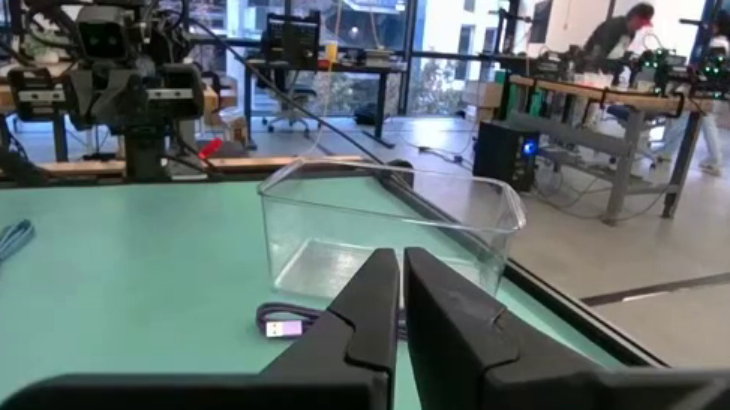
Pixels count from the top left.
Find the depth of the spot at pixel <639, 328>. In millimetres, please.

1970 millimetres

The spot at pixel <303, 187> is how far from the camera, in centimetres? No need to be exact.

53 centimetres

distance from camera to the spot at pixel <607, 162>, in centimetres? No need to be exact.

349 centimetres

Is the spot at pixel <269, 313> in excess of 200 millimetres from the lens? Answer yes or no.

yes

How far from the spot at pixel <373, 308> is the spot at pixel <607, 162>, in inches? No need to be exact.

152 inches

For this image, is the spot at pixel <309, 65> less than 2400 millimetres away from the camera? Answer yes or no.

no

